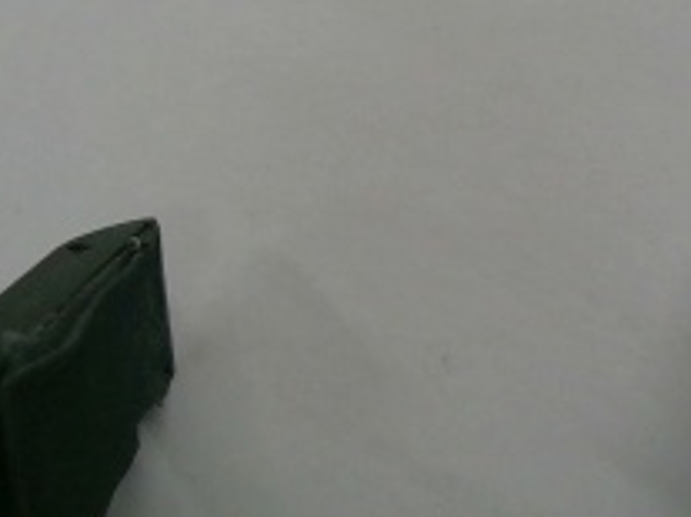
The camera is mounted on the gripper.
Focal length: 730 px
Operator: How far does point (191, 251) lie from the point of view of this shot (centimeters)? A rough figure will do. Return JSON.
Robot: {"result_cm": 11}
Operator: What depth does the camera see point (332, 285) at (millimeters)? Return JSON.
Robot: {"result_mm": 108}
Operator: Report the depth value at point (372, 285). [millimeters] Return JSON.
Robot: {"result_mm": 108}
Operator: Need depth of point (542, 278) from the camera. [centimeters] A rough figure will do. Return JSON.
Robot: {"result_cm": 11}
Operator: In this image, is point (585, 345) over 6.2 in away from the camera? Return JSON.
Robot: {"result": false}
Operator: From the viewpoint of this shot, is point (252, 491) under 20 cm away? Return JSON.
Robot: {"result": true}
